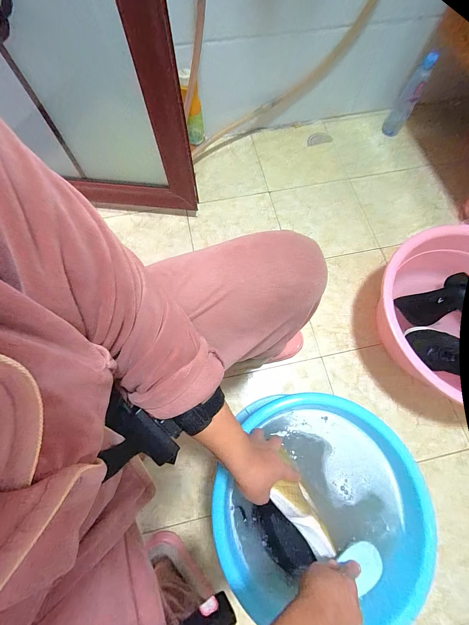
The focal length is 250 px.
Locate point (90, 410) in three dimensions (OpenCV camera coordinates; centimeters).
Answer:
(-10.6, 7.2, 18.6)

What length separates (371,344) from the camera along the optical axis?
2.464 feet

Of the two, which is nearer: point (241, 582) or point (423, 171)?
point (241, 582)

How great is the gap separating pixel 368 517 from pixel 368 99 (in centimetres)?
133.9

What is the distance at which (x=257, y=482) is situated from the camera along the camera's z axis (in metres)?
0.326

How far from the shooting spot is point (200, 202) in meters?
0.910

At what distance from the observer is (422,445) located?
26.35 inches

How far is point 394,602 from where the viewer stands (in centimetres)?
38.5

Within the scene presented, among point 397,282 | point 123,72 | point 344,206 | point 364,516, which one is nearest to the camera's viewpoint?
point 364,516

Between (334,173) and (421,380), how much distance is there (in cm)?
75.5

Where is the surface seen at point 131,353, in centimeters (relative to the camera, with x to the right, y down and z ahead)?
(-9.8, 3.9, 24.2)

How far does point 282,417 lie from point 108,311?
0.399m

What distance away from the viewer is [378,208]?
0.904 metres

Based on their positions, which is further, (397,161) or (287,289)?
(397,161)

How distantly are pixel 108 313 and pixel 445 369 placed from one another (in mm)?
786

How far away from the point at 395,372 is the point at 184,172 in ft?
2.775

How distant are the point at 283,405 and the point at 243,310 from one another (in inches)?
10.62

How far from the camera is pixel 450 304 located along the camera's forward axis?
0.736 m

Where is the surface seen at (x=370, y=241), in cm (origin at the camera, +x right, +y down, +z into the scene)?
(46.1, -24.1, 86.0)

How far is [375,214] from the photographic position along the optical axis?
896 millimetres

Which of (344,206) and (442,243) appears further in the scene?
(344,206)

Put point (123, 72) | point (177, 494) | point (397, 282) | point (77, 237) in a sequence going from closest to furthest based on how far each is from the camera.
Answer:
point (77, 237), point (123, 72), point (177, 494), point (397, 282)

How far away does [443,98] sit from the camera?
88.9 cm
